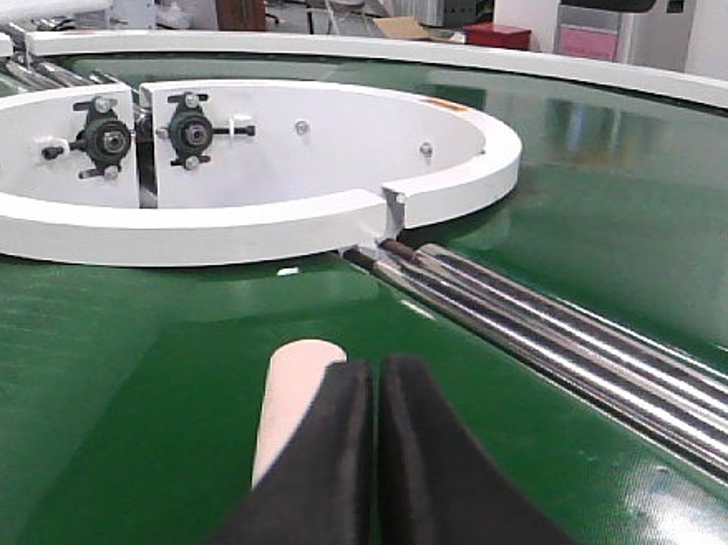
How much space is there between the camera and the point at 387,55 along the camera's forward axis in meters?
1.642

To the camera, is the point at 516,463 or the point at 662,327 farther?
the point at 662,327

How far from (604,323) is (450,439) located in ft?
1.655

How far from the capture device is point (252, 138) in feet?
3.755

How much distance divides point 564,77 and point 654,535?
122.5 cm

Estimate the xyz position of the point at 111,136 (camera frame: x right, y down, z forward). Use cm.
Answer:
(-31.8, -17.2, 103.3)

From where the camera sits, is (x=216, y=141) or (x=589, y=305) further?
(x=216, y=141)

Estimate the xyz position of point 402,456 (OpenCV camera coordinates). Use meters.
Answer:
(0.004, 0.020, 0.092)

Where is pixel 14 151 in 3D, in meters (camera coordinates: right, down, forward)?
(-0.402, -0.140, 0.946)

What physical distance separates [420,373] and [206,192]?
42.52 inches

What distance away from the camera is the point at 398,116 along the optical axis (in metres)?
1.086

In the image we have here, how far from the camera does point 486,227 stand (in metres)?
0.750

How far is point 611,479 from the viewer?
1.361ft

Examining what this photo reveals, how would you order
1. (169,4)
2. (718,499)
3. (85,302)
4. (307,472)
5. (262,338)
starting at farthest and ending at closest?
(169,4) → (85,302) → (262,338) → (718,499) → (307,472)

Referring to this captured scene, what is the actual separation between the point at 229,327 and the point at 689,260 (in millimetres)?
390

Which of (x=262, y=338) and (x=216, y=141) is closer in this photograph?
(x=262, y=338)

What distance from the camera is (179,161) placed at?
1.128 meters

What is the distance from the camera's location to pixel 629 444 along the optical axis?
442 mm

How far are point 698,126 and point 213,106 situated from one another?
688 millimetres

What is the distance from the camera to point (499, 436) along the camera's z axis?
0.445 m

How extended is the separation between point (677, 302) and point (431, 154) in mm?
488

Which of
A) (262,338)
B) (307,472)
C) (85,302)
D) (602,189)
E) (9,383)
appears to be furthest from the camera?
(602,189)

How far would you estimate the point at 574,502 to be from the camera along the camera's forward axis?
398 mm
